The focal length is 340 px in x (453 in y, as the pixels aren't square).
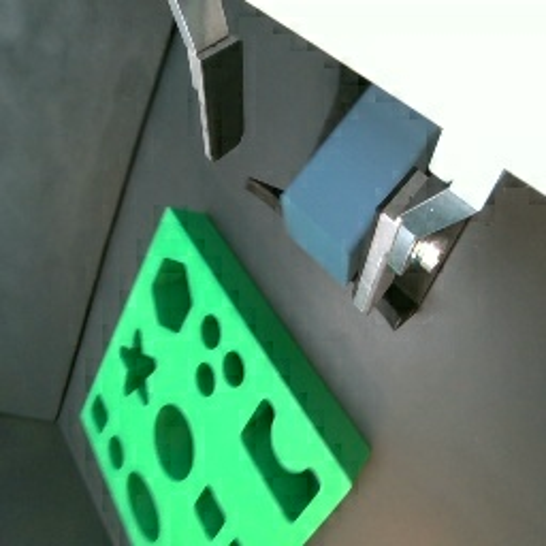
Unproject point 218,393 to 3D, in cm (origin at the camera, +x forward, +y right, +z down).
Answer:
(27.6, -4.0, 7.3)

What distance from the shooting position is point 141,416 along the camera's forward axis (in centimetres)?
32.8

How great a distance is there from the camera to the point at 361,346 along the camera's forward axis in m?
0.263

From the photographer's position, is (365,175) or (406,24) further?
(365,175)

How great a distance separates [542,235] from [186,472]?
31.3cm

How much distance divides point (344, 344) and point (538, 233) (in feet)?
0.454

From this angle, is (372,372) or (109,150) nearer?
(372,372)

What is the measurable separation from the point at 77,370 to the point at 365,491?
409mm

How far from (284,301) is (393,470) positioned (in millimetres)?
132

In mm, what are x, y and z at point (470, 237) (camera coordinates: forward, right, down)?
(223, 137, -19)

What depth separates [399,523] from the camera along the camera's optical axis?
24.9cm

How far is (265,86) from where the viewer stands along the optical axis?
30.7 centimetres

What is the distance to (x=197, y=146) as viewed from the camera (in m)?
0.351

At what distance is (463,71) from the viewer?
62 mm

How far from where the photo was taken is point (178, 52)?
1.192ft

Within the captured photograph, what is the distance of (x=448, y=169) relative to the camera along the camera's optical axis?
0.302 ft

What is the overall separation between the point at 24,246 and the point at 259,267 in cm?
30.8

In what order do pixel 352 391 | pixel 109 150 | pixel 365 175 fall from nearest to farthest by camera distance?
pixel 365 175 < pixel 352 391 < pixel 109 150

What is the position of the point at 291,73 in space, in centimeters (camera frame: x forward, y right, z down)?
(29.3, 2.2, -13.3)

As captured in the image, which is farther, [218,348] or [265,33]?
[265,33]

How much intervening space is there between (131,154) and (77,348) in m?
0.233

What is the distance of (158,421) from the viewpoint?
1.055 feet

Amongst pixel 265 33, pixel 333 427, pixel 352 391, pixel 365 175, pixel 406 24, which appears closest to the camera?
pixel 406 24
